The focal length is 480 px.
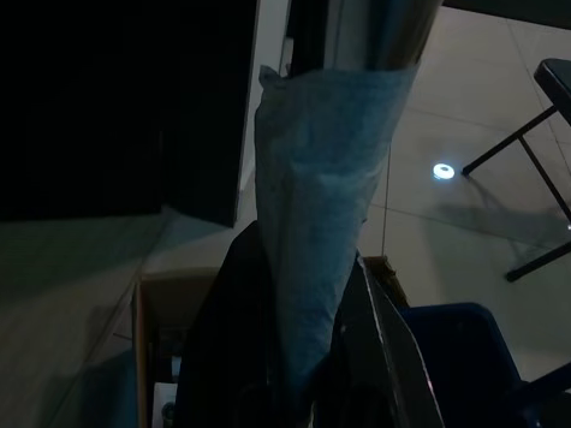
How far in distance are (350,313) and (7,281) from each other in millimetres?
1053

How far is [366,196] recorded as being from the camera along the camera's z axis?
6.8cm

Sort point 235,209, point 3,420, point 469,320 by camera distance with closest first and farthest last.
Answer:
point 469,320
point 3,420
point 235,209

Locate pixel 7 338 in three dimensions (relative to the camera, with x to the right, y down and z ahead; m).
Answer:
(-0.519, 0.233, 0.875)

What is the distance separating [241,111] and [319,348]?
35.20 inches

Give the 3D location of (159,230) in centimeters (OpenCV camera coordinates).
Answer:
(-29.5, 3.8, 110.8)

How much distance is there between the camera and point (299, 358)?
2.76 inches

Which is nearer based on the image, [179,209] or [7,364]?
[7,364]

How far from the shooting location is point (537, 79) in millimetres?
1167

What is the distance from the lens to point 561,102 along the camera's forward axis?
3.524 ft

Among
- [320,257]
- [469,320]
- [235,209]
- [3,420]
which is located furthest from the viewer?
[235,209]

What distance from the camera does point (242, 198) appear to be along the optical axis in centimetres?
120.0

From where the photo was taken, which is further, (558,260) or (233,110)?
(558,260)

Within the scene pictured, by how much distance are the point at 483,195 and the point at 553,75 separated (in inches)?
14.82

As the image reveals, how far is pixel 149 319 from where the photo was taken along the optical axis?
2.784 ft

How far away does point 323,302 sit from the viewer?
0.066 m

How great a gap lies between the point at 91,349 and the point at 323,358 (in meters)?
0.926

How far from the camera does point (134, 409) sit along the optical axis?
2.753 feet

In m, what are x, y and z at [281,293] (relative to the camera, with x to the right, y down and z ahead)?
(-0.001, 0.011, 0.066)

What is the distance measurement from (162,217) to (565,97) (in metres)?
0.941

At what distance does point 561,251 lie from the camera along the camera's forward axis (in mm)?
1075

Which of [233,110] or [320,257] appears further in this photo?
[233,110]

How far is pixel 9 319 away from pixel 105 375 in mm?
226
